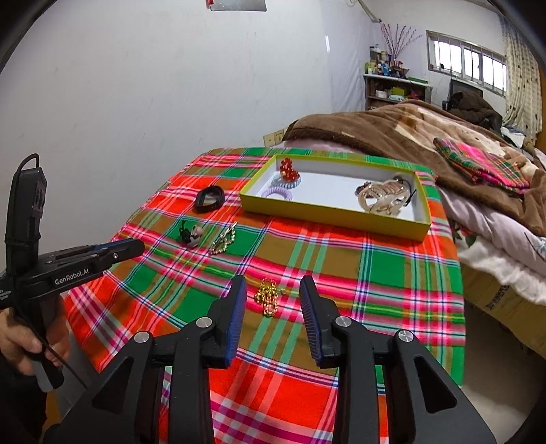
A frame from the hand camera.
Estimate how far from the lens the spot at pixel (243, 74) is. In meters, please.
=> roughly 0.938 m
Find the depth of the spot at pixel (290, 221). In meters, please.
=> roughly 0.297 m
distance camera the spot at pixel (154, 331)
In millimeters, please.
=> roughly 191 mm
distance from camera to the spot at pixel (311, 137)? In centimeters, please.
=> roughly 56.2 cm
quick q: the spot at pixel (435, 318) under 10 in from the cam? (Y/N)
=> Y
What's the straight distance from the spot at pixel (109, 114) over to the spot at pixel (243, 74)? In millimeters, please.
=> roughly 740 mm
